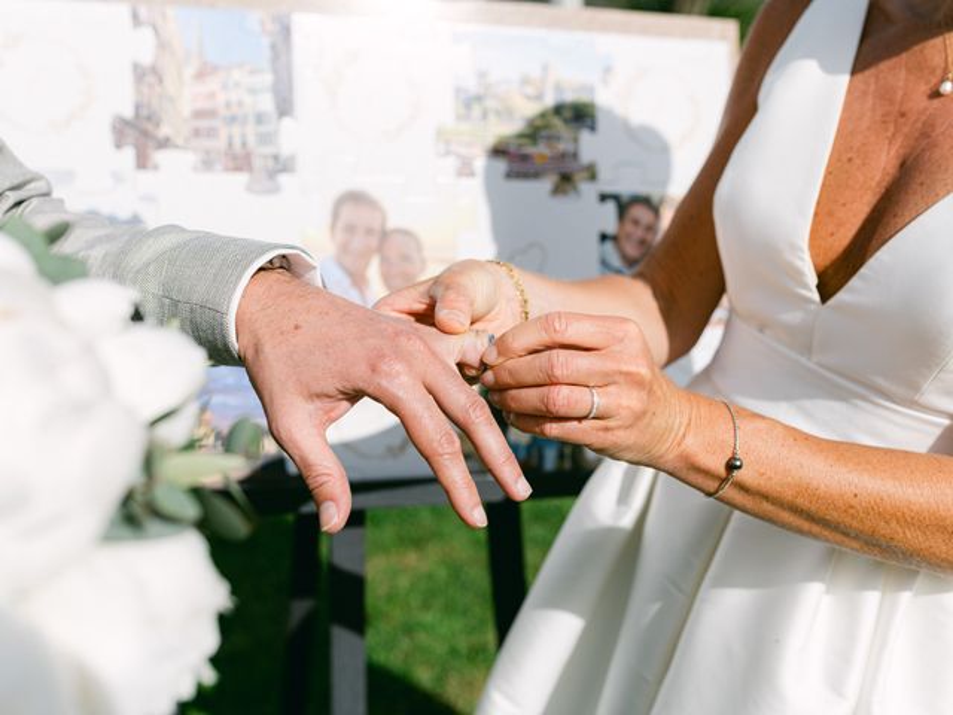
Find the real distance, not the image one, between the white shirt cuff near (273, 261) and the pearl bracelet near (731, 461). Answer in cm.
28.8

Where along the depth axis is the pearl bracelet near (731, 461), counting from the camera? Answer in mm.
827

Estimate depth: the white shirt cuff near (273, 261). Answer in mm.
804

